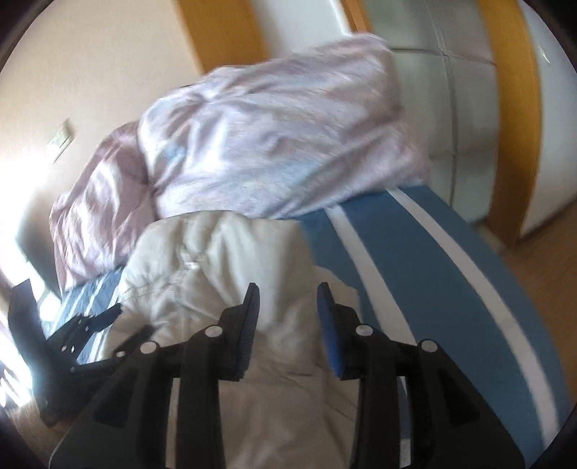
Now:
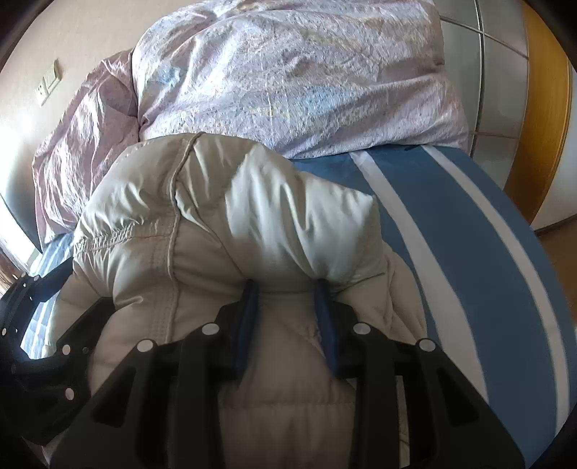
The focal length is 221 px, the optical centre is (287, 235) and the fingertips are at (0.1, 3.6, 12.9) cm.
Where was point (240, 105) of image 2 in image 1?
[234, 180]
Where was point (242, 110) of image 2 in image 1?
[236, 184]
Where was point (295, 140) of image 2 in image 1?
[279, 204]
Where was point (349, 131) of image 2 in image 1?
[322, 191]
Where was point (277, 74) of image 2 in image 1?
[259, 153]
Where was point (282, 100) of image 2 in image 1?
[265, 174]
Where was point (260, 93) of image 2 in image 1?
[248, 170]
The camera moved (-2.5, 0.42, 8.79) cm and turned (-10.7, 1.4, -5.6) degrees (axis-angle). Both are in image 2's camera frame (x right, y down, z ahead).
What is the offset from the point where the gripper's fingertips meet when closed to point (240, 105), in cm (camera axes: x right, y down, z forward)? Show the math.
In image 1: (234, 180)
Lens distortion: too large to triangulate
Depth by eye ≈ 25.8 cm
Right of the camera ≈ -6.4 cm
Down from the camera ≈ -17.7 cm
From the fingertips = (right, down, depth) - fingertips = (-6.4, -17.7, 25.8) - (0.1, 3.6, 12.9) = (-6.5, -21.3, 12.9) cm
Would closing now pinch that exact spot? no
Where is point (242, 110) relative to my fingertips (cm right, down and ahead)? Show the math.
In image 1: (236, 184)
Lens distortion: too large to triangulate
Depth by eye ≈ 26.3 cm
Right of the camera ≈ -6.1 cm
Down from the camera ≈ -17.2 cm
From the fingertips = (right, down, depth) - fingertips = (-6.1, -17.2, 26.3) - (0.1, 3.6, 12.9) = (-6.2, -20.8, 13.4) cm
Would closing now pinch that exact spot? no
